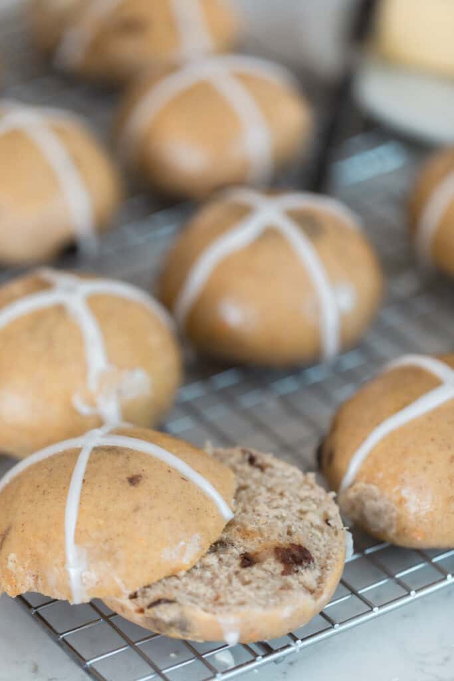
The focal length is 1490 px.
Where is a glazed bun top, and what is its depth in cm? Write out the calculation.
Position in the image: (272, 278)
Opposite edges: (161, 276), (381, 280)
Apparent size = sqrt((381 - 161)^2 + (280 - 276)^2) = 220 px
True size ≈ 7.3 cm
Distance = focal length * true size / apparent size = 1490 * 7.3 / 220 = 49.4 cm
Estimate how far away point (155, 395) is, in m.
0.46
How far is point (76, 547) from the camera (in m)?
0.38
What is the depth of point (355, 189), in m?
0.59
